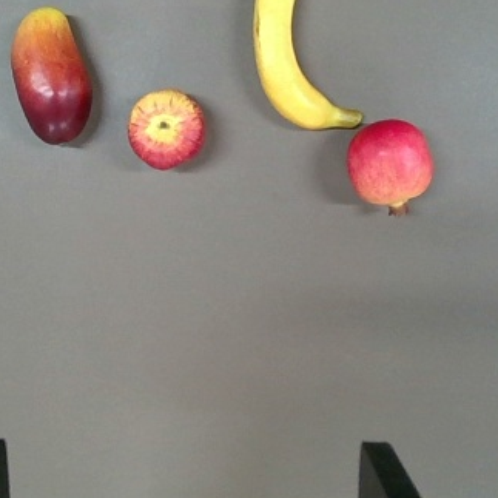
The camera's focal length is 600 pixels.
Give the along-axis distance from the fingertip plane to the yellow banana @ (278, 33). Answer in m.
Approximately 0.387m.
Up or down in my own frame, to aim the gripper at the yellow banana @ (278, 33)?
The gripper should go up.
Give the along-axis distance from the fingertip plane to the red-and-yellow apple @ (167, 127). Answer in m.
Approximately 0.374m.
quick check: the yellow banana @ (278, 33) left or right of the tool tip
Hmm, right.
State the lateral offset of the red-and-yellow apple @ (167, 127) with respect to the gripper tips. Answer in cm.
3.7cm to the left, approximately.
